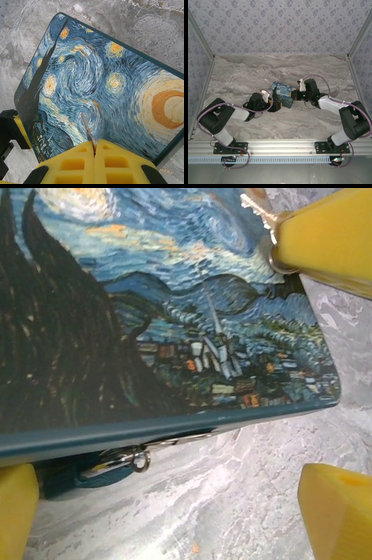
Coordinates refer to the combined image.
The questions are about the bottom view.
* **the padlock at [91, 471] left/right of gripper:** Left.
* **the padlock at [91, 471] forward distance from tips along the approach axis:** 6 mm.
